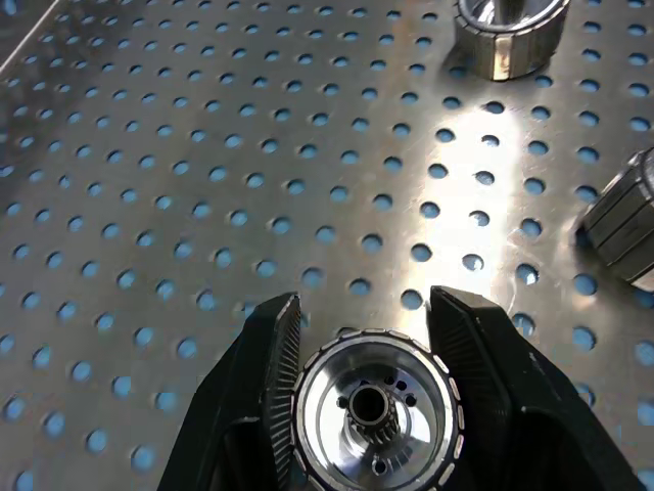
1. Distance between the spot at [337, 224] and the spot at [642, 119] please
Use cm. Digits only.
11.1
2. When you look at this photo, can you tell me which of the two, the spot at [11, 138] or the spot at [356, 222], is positioned farther away from the camera that took it?
spot at [11, 138]
3. Depth of the spot at [642, 119] from the viewer? Use cm. Digits only.
13.6
